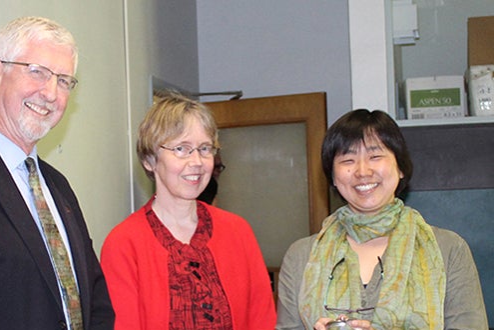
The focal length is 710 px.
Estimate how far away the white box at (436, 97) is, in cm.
351.6
